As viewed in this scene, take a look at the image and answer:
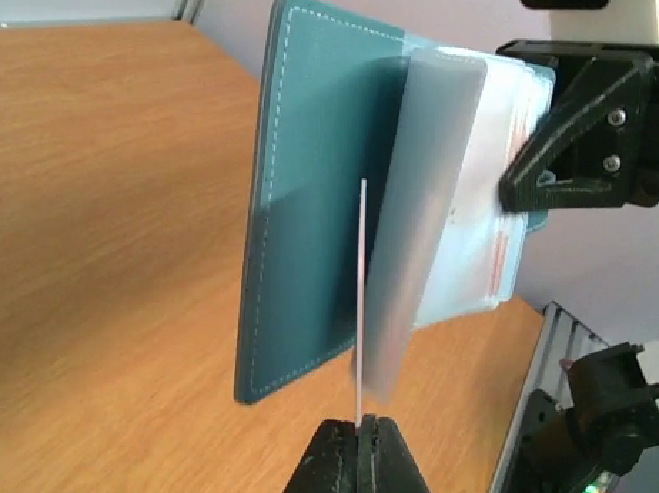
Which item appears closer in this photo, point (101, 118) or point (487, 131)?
point (487, 131)

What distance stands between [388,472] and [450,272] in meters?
0.13

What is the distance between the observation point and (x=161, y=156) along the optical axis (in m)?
0.61

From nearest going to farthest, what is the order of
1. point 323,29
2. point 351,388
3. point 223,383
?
point 323,29
point 223,383
point 351,388

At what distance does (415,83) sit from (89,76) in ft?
1.94

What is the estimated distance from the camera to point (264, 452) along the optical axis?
0.42 meters

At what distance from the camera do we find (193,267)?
20.41 inches

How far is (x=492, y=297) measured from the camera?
225 millimetres

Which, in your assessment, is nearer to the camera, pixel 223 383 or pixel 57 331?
pixel 57 331

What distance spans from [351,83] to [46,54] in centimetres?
61.4

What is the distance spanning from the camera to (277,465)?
419 mm

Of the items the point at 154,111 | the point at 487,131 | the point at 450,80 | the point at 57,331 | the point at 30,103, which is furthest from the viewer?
the point at 154,111

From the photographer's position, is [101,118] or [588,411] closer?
[588,411]

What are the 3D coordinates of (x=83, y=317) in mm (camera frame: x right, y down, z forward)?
(-186, 54, 428)

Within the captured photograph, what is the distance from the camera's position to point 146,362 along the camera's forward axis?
426mm

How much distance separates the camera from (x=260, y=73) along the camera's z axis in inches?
34.68

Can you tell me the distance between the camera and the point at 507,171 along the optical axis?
20.7 centimetres

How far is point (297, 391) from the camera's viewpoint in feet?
1.56

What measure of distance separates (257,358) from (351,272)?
4.4 centimetres

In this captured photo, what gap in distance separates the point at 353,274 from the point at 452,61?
6.9 centimetres

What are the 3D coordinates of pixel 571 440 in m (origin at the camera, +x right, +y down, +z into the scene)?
(0.217, 0.175, 0.489)

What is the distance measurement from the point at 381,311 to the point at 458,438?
40.9 cm

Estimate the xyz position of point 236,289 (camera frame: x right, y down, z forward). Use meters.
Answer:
(-0.086, 0.041, 0.524)
